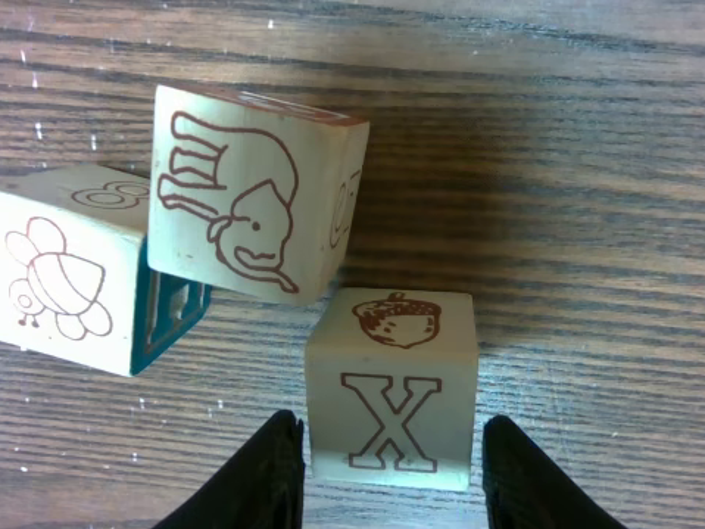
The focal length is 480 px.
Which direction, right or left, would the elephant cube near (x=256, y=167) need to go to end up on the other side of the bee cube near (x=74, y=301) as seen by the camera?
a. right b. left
b
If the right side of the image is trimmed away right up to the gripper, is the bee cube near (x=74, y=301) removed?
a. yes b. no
b
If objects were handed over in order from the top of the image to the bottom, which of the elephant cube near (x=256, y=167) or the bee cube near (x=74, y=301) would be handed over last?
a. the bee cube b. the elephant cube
a
